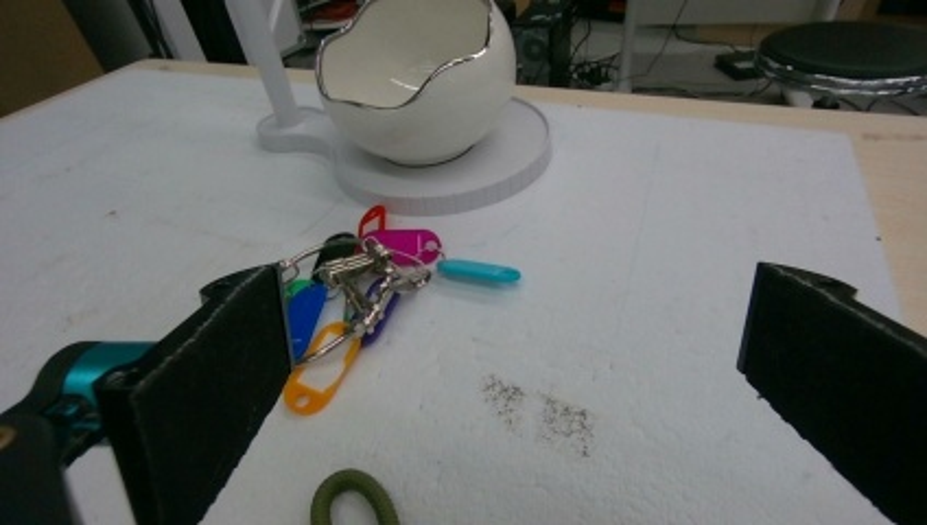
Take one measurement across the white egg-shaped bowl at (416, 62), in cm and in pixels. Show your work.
Physical span ≈ 12.8 cm
Opposite edges: (320, 83), (512, 83)
Span in pixels = 512 - 320 = 192 px
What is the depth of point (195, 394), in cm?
6.4
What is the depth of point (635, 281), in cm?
25.3
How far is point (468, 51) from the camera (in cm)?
35.0
